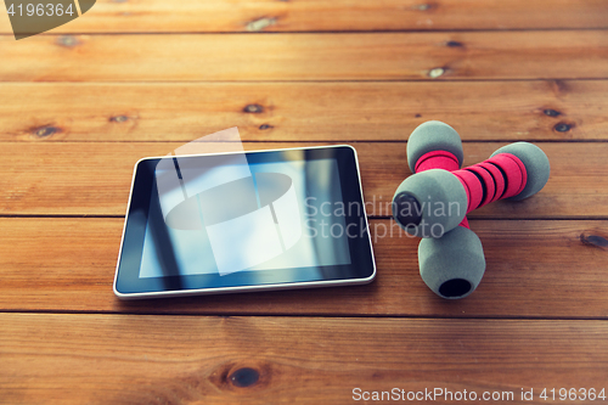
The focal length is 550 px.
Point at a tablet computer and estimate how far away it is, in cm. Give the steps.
Pixel: (243, 224)
Endpoints: (122, 238), (362, 212)
Size in the image = √((362 - 122)² + (238 - 212)²) = 241 px
Real size ≈ 26.2 cm
Depth = focal length × real size / size in the image = 550 × 26.2 / 241 = 59.8 cm
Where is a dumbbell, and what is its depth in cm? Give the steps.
Pixel: (456, 245)
Endpoints: (427, 122), (456, 297)
Size in the image = √((456 - 427)² + (297 - 122)²) = 177 px
Real size ≈ 17.0 cm
Depth = focal length × real size / size in the image = 550 × 17.0 / 177 = 52.8 cm
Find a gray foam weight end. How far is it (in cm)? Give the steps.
Pixel: (434, 202)
Endpoints: (432, 236), (435, 169)
Size in the image = √((435 - 432)² + (236 - 169)²) = 67 px
Real size ≈ 5.9 cm
Depth = focal length × real size / size in the image = 550 × 5.9 / 67 = 48.4 cm
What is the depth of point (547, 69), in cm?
76.9
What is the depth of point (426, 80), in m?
0.76
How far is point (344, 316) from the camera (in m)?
0.56
